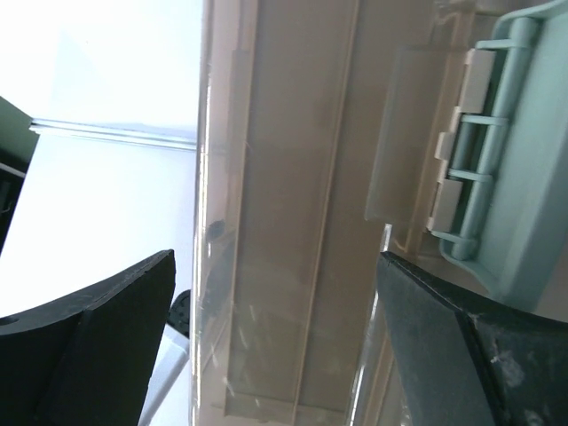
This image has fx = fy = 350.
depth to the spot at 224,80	0.15 meters.
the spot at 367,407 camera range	0.16 meters.
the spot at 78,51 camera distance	0.63 meters.
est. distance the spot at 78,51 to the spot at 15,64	0.19 meters.
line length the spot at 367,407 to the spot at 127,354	0.11 meters.
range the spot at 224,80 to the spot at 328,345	0.13 meters.
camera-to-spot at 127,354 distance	0.10 meters.
